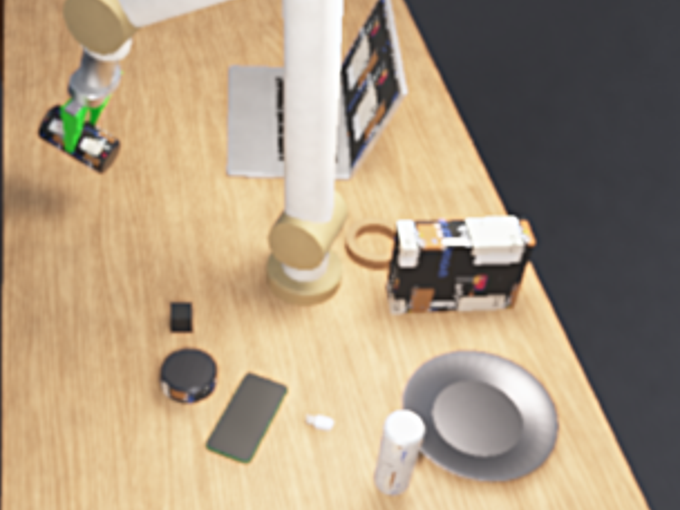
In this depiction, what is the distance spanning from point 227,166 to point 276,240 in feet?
1.09

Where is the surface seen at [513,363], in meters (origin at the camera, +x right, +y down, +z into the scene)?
(0.272, 0.170, 1.539)

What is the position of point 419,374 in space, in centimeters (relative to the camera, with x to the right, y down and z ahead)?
(12.2, 18.4, 150.8)

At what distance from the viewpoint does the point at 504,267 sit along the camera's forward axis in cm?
156.5

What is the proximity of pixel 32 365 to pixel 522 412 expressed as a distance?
74.1 centimetres

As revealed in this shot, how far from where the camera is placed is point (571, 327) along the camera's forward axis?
2.56 m

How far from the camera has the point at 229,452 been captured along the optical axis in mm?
1388

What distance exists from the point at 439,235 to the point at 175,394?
0.47m

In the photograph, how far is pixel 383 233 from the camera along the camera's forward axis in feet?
5.70

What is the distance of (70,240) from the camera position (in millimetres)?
1662

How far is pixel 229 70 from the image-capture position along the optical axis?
79.61 inches

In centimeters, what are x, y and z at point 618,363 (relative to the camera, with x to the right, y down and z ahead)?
(70.5, 27.5, 248.7)

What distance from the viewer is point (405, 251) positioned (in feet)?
4.94

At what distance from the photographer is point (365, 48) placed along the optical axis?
1.93 m

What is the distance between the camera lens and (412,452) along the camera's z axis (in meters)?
1.30
